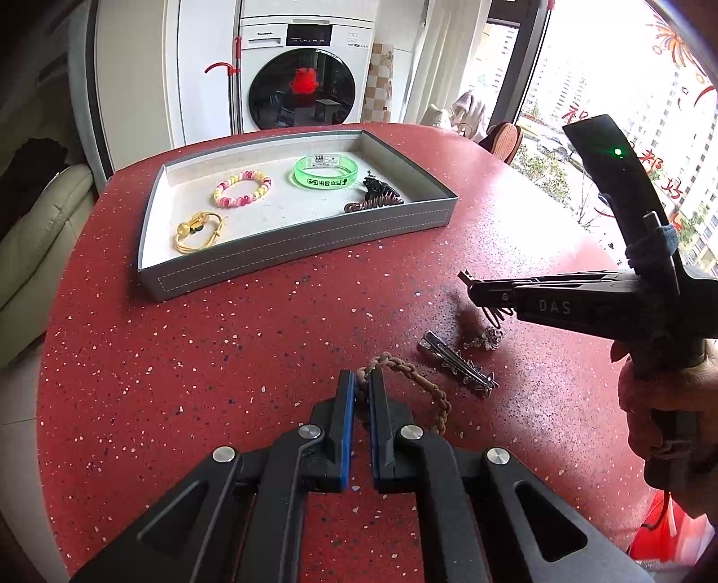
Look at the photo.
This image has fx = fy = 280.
From this vantage point, how far off is the spot at pixel <276, 326>, in cm?

I'd estimate 18.1 cm.

What's the camera's distance to the spot at pixel <556, 177>, in cm?

Maybe 334.9 cm.

Tell me the distance from the viewpoint to the silver bar hair clip near <458, 363>. Report lengths in cm.

Estimated at 17.4 cm.

the sparkly charm near <492, 339> further from lens than the spot at pixel <201, 222>
Reply YES or NO.

NO

In terms of distance from the camera, does the grey tray near <296, 245> exceed the spot at pixel <174, 151>? Reply YES or NO.

NO

Give the depth of the spot at pixel <366, 106> relative to the camera. Report lengths in cm.

The depth is 116.8 cm.

How far is the grey tray near <296, 245> to the spot at pixel <198, 95>, in cm?

Around 121.5 cm.

